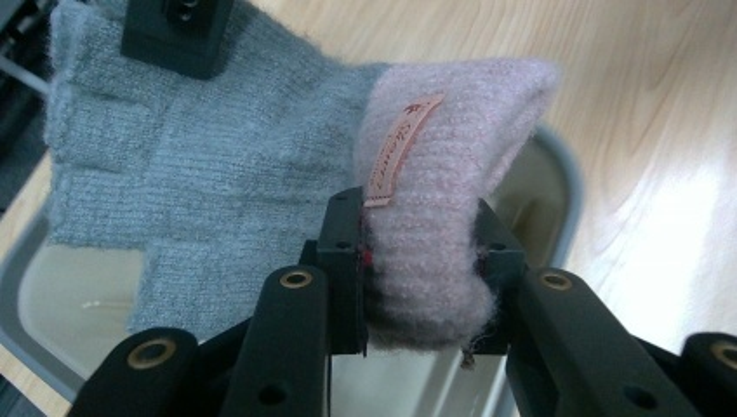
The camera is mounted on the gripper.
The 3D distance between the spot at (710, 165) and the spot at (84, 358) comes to 36.1 centimeters.
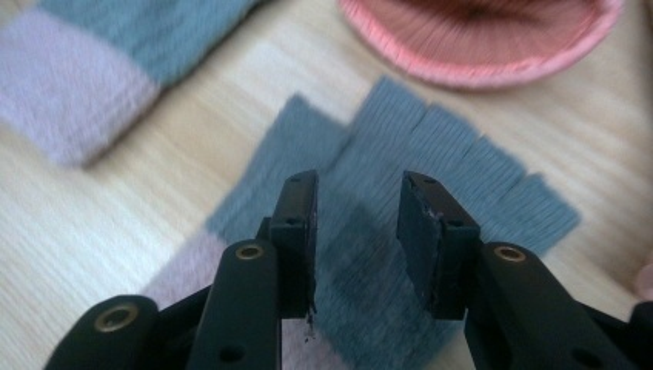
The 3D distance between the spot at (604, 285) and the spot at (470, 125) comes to 7.9 centimeters.
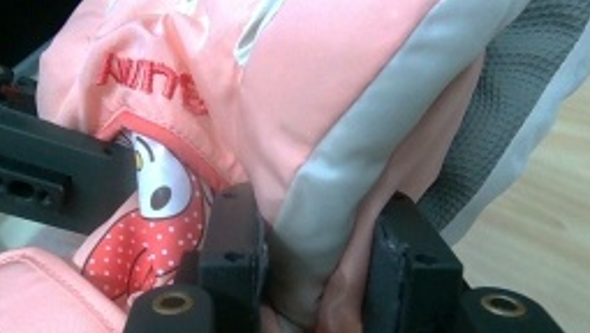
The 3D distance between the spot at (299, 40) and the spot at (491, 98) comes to 5.9 centimeters.
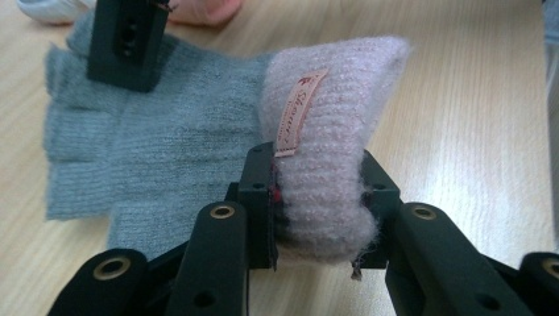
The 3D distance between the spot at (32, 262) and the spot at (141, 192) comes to 8.1 centimeters.
